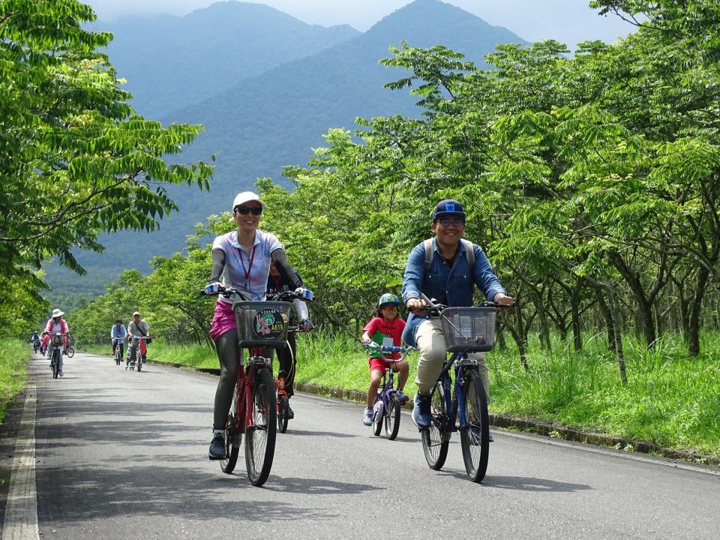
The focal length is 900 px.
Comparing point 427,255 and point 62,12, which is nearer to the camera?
point 427,255

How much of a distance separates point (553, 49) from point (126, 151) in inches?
609

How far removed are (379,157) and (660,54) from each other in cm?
576

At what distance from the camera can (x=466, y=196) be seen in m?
14.4

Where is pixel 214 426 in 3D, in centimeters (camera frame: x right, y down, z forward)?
(-117, 125, 722)

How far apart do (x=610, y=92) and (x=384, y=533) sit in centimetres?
1275

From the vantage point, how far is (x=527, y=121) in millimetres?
13312

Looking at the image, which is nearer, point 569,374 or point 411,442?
point 411,442

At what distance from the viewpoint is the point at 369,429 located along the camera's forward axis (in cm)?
1158

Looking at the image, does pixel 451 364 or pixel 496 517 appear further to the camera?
pixel 451 364

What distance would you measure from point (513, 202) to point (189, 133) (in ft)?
20.7

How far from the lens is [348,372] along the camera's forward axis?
20.6 meters

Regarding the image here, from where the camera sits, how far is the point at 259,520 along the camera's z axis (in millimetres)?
5625

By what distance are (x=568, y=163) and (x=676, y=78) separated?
2.44 meters

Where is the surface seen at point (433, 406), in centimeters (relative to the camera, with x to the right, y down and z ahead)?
(62, 115, 761)

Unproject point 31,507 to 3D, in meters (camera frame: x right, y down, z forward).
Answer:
(-2.27, 1.64, 6.22)

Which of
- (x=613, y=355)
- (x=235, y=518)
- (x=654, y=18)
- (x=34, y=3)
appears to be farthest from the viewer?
(x=654, y=18)

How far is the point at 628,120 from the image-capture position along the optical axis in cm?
1636

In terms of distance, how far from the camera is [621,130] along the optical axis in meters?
11.8

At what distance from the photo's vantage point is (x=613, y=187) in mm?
11711

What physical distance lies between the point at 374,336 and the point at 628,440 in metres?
3.19

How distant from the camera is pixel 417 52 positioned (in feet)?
73.0

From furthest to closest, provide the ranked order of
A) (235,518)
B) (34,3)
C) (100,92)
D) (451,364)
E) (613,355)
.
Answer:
(613,355) > (100,92) > (34,3) > (451,364) > (235,518)
